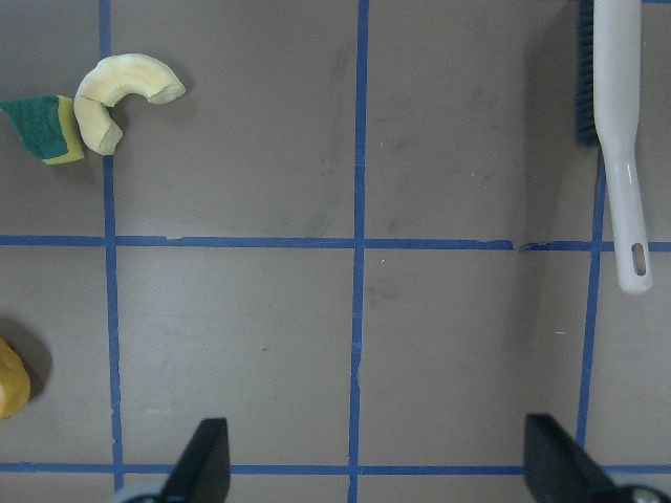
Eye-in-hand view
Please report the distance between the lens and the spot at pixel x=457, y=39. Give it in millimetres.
Looks like 463 mm.
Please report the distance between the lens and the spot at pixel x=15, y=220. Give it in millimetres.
Looks like 479 mm.
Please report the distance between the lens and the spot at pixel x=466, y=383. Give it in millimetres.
Looks like 504 mm.
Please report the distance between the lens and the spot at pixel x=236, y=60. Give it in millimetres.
Looks like 464 mm.
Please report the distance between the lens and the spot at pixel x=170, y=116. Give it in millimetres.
Looks like 470 mm.
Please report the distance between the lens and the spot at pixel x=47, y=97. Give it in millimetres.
Looks like 425 mm.
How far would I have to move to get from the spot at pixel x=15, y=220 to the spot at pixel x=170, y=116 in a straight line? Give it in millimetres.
Best guess: 187 mm.
